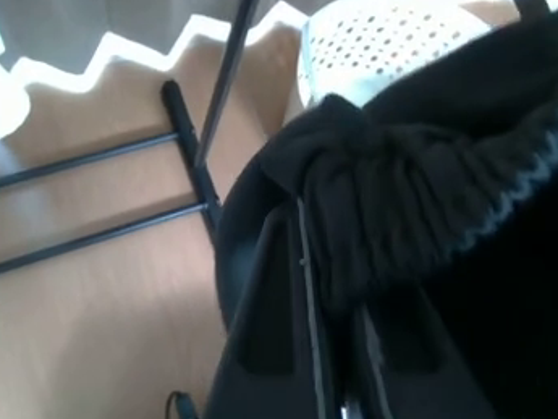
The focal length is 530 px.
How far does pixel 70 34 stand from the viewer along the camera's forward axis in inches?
40.11

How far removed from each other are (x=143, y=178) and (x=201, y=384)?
45.2cm

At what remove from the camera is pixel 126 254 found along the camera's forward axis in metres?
1.10

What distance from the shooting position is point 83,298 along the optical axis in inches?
41.46

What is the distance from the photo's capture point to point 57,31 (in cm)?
97.8

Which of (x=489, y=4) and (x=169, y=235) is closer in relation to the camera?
(x=169, y=235)

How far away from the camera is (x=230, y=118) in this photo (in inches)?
49.05

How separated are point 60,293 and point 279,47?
76.3cm

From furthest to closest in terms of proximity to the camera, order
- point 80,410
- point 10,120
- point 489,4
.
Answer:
point 489,4 > point 80,410 > point 10,120

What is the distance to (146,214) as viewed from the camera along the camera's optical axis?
113.2 centimetres

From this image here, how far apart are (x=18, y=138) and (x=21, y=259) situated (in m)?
0.26

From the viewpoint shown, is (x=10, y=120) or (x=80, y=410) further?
(x=80, y=410)

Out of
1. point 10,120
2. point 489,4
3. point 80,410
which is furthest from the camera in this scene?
point 489,4

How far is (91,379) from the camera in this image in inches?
39.63

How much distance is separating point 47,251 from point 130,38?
1.540ft

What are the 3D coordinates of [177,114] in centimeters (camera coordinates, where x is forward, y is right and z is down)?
(118.7, -22.6, -21.1)

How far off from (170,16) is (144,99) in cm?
22.5

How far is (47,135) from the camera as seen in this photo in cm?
112.8

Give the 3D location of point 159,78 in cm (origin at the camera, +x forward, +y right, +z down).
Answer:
(122.6, -27.3, -29.9)

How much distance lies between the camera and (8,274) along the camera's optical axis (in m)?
1.03

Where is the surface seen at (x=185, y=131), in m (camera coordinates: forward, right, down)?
(1.179, -0.207, -0.171)

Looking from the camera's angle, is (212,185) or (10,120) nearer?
(10,120)

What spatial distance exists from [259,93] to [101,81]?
360 mm
